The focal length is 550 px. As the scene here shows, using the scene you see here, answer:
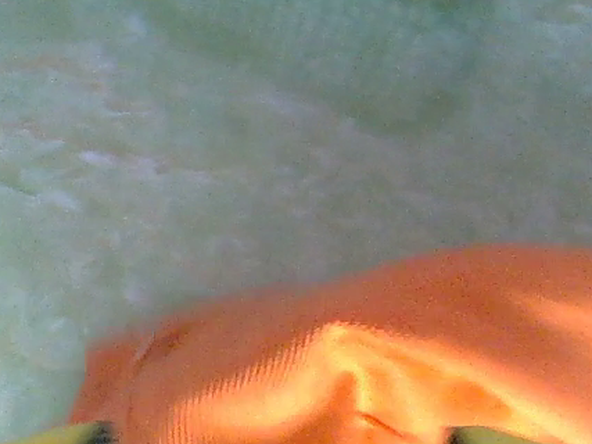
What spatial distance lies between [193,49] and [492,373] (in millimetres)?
206

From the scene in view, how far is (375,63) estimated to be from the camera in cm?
28.7

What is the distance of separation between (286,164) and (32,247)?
0.123 m

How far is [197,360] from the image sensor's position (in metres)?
0.229

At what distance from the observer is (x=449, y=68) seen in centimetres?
29.3

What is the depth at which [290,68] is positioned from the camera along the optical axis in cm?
27.8

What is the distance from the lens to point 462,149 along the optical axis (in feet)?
0.933

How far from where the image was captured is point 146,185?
0.833 ft

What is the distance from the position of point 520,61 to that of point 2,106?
265mm

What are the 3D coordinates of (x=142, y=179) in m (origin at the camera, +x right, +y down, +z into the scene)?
(-0.072, -0.020, 0.254)

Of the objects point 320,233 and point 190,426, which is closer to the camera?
point 190,426

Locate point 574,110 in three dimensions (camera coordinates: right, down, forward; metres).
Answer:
(0.150, -0.060, 0.301)

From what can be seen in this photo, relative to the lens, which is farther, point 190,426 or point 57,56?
point 57,56

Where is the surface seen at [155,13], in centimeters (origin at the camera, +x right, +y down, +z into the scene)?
(-7.0, -10.4, 27.3)

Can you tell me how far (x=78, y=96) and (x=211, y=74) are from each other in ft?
0.212

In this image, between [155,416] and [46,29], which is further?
[46,29]

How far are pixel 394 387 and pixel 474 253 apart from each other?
0.082 metres

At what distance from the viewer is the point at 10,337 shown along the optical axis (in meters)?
0.230

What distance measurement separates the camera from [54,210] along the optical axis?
24.4 cm

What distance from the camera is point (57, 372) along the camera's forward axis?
0.230m

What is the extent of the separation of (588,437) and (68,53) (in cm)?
29.6
